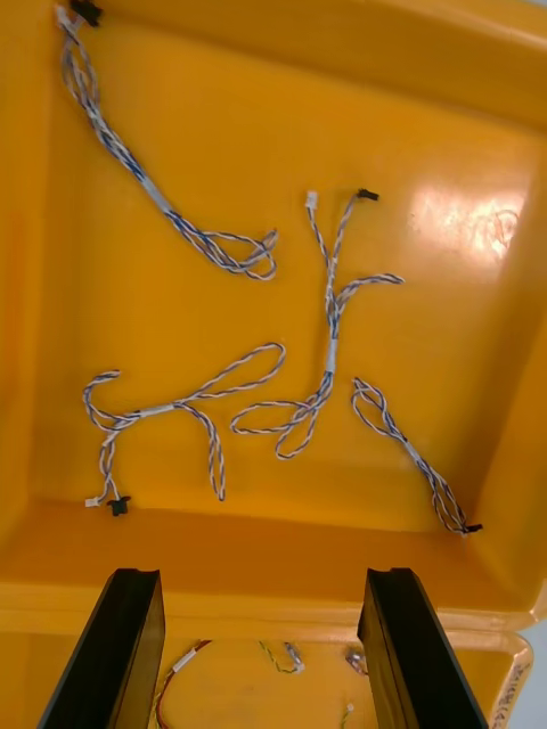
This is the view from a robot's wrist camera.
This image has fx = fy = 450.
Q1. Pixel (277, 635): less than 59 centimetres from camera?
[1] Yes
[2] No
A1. 1

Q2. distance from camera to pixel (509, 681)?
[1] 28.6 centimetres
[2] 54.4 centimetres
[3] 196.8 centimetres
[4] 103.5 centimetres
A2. 1

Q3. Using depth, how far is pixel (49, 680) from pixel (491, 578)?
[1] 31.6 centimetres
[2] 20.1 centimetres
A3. 1

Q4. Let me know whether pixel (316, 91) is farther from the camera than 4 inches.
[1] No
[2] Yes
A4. 2

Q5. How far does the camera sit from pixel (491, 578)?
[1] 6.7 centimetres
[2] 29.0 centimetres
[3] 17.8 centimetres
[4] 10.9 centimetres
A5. 2

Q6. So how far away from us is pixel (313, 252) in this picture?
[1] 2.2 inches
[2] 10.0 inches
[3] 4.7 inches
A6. 2

